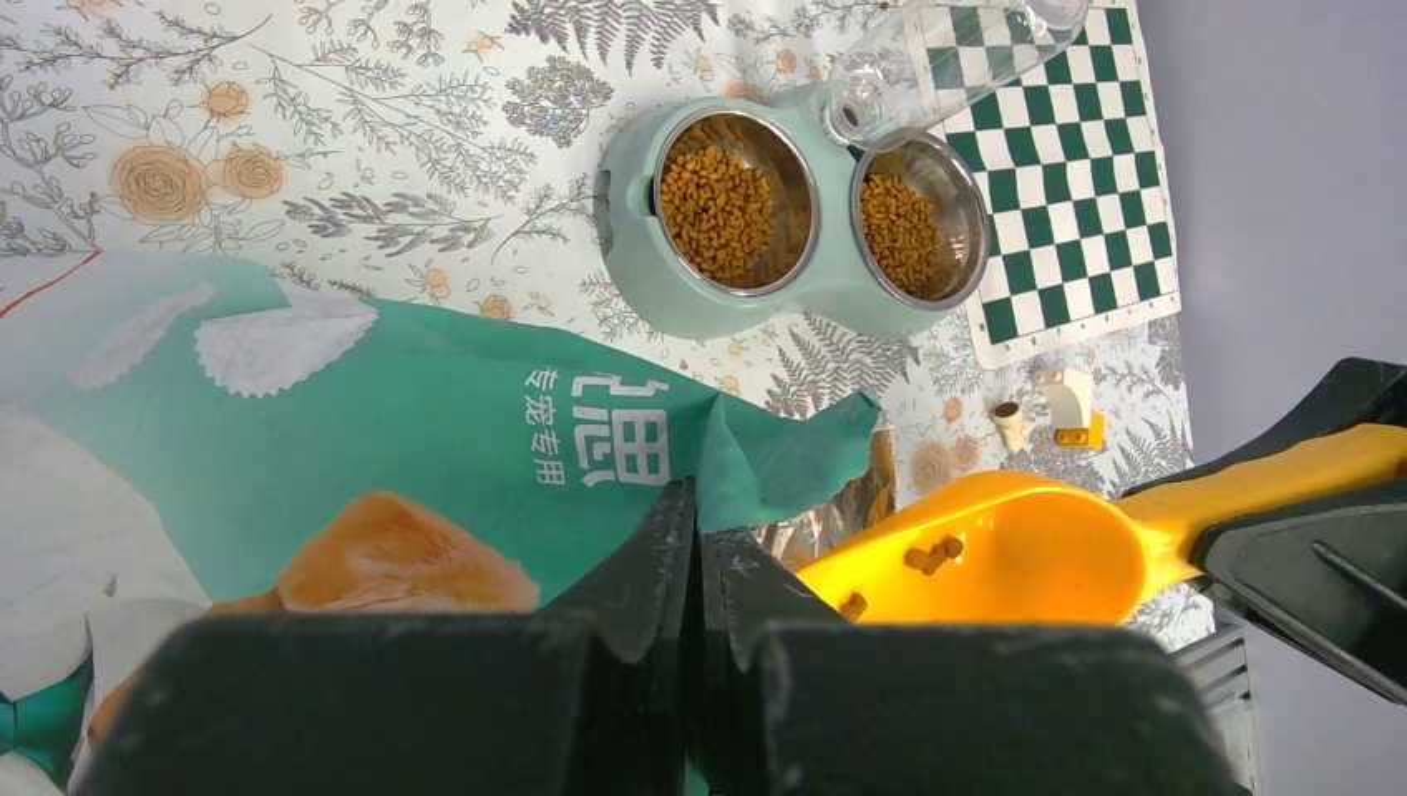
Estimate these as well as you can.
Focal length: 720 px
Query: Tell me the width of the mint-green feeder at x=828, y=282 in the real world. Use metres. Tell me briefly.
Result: The width across the mint-green feeder at x=828, y=282 works out to 0.151 m.
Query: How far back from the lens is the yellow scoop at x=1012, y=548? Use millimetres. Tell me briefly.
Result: The yellow scoop at x=1012, y=548 sits 204 mm from the camera.
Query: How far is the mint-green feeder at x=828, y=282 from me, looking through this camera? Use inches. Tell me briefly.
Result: Along the camera's viewing axis, the mint-green feeder at x=828, y=282 is 18.8 in out.
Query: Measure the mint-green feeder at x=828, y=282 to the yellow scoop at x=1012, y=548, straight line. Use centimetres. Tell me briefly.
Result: Between the mint-green feeder at x=828, y=282 and the yellow scoop at x=1012, y=548, the distance is 30.0 cm.
